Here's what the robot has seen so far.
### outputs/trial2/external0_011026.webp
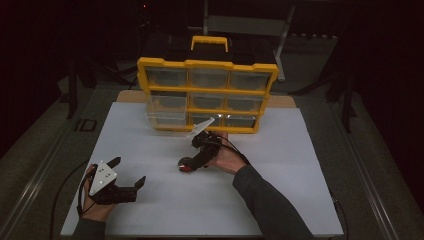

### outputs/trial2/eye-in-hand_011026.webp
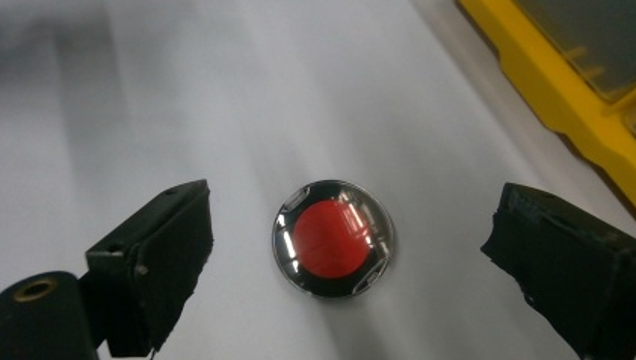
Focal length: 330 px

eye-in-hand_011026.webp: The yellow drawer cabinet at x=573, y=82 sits 6.9 in from the camera.
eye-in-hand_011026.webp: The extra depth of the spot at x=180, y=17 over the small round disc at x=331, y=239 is 3.0 in.
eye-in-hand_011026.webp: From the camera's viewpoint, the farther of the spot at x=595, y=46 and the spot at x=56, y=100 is the spot at x=56, y=100.
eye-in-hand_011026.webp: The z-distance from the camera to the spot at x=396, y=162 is 7.4 in.
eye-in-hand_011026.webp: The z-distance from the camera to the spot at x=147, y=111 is 8.4 in.
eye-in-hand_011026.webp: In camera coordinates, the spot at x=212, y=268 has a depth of 6.8 in.
